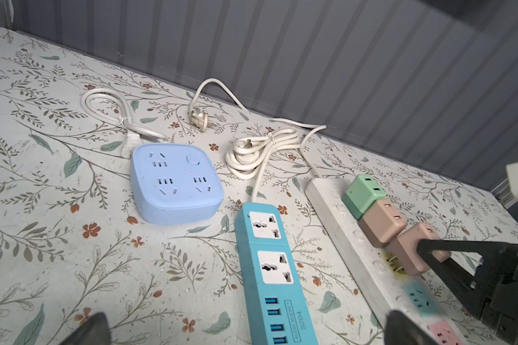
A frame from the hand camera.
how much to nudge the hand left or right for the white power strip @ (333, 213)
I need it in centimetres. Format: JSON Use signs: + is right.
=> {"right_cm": 12.3}
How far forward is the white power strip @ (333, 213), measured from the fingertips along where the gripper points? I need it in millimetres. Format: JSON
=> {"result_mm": 252}
